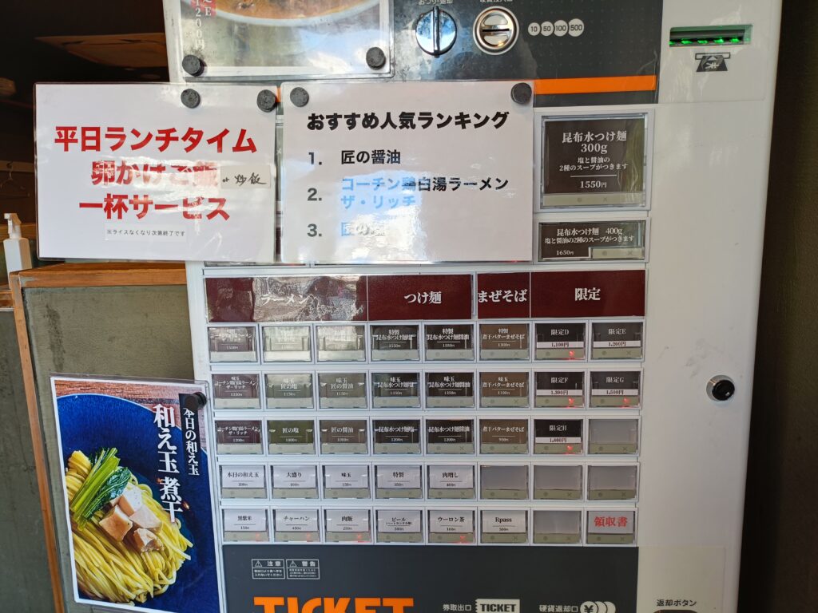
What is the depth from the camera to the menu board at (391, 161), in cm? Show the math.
Edges: (280, 172), (533, 172)
Real span across the line of sight ≈ 30.6 cm
Span in pixels = 533 - 280 = 253 px
Focal length ≈ 590 px
Depth = focal length × real span / span in pixels = 590 × 30.6 / 253 = 71.4 cm
